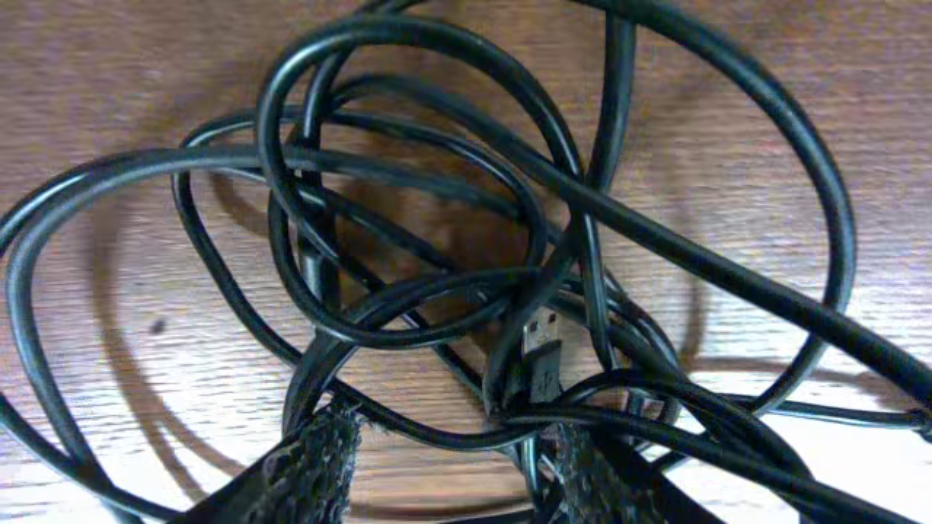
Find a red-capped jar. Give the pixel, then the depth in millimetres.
This image doesn't seem to have a red-capped jar in it.

